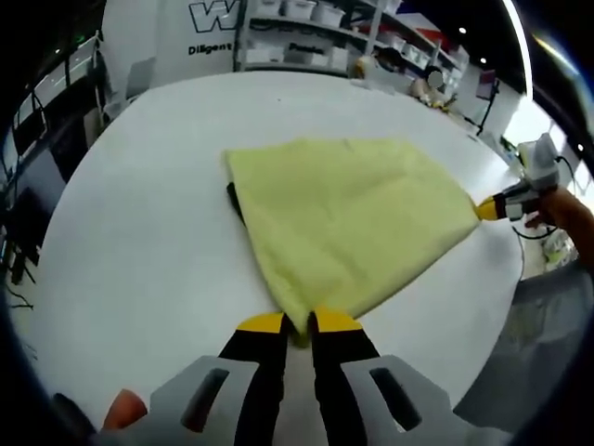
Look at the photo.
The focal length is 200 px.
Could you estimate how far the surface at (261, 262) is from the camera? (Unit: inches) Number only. 5.5
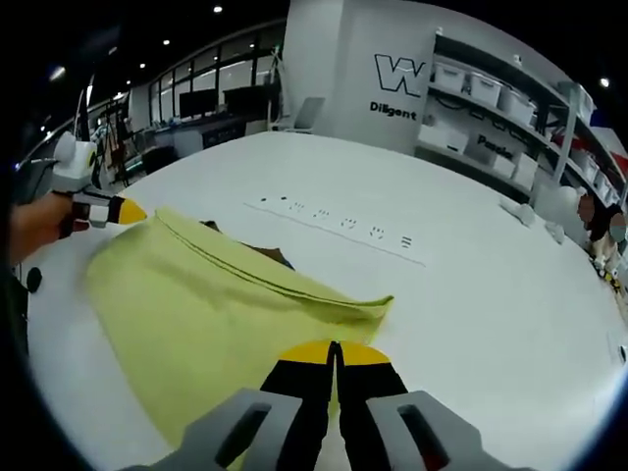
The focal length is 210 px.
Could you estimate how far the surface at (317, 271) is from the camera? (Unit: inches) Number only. 8.4
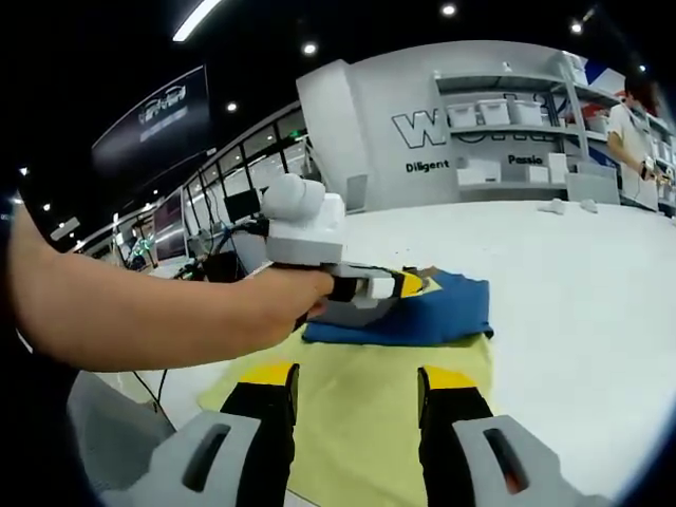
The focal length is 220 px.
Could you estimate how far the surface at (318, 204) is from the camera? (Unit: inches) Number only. 6.7
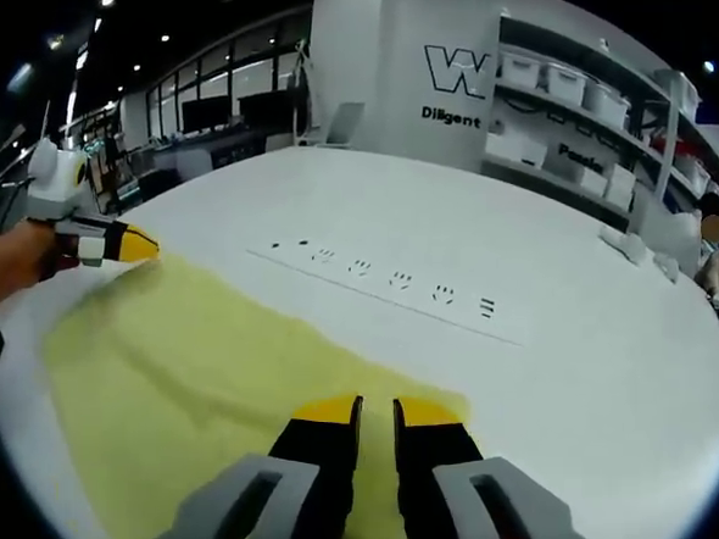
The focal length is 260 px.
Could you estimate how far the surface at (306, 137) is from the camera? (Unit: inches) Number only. 84.3
